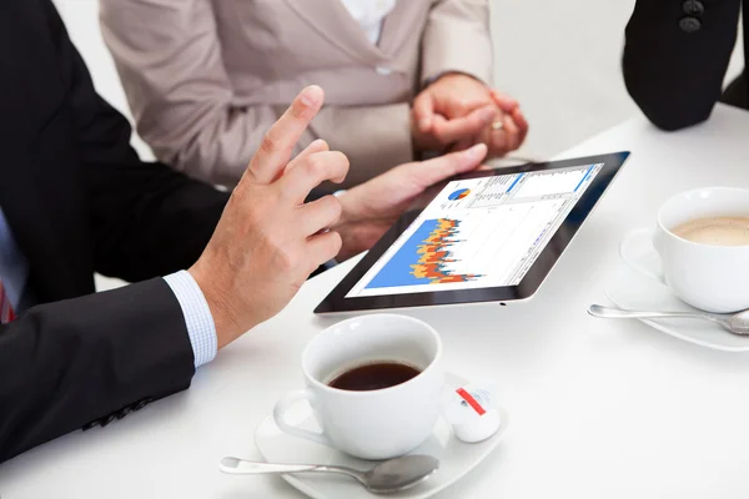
- object width the white coffee cup @ (x=370, y=408): 8.8 centimetres.
- length of the tablet computer @ (x=477, y=237): 26.5 centimetres.
- longest side of the metal spoon @ (x=371, y=478): 13.0 centimetres.
- closest to lens, the tablet computer @ (x=477, y=237) or the metal spoon @ (x=371, y=478): The metal spoon.
